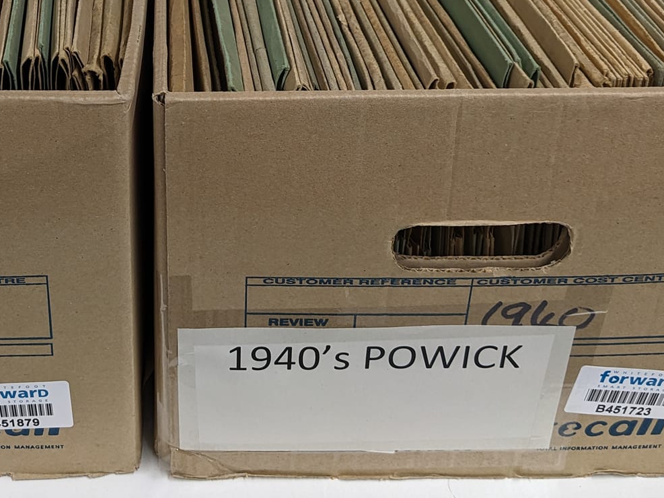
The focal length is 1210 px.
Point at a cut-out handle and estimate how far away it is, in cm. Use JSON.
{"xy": [481, 245], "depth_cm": 62.6}
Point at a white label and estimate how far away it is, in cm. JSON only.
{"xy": [371, 386], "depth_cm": 64.2}
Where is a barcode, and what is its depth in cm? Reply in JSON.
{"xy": [630, 398], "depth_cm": 64.8}
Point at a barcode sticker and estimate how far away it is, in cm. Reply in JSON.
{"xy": [632, 392], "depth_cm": 64.6}
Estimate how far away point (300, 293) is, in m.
0.616
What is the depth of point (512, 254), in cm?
62.8
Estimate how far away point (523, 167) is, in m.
0.579
